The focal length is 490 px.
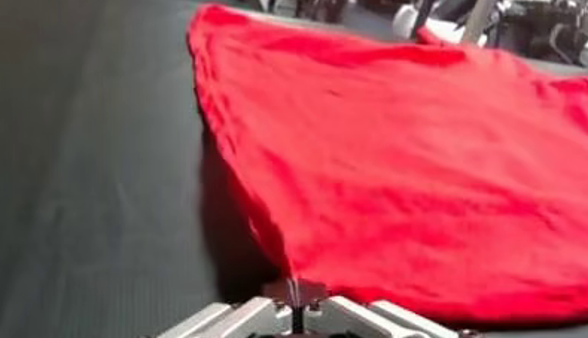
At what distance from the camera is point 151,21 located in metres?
0.513

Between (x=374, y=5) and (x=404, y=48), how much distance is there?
360.9 cm

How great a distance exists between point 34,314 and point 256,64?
32.8 centimetres

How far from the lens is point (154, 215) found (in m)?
0.284

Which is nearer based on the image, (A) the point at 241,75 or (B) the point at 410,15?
(A) the point at 241,75

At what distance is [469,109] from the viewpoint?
512 millimetres

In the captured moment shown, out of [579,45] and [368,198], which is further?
[579,45]

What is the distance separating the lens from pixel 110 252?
0.252 m

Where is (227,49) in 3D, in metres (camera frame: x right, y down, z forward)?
(-0.068, -0.120, 0.490)

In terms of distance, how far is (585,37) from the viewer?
1916 millimetres

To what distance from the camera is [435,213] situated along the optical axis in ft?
1.108

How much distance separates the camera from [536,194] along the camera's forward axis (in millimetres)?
393

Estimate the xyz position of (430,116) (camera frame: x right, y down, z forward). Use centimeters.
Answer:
(13.1, -5.0, 47.6)

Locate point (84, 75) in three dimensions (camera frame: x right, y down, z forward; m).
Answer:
(-0.172, -0.077, 0.392)

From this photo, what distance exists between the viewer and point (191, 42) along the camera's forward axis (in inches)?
18.82

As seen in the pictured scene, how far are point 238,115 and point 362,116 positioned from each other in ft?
0.405

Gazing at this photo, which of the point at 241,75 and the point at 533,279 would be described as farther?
the point at 241,75

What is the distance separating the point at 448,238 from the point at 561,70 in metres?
0.554

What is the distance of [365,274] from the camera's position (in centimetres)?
27.6

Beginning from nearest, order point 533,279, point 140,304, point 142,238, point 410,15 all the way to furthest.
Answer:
1. point 140,304
2. point 142,238
3. point 533,279
4. point 410,15

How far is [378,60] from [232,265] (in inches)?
14.63

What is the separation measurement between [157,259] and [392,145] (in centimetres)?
22.9

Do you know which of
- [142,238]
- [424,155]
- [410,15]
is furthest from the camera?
[410,15]
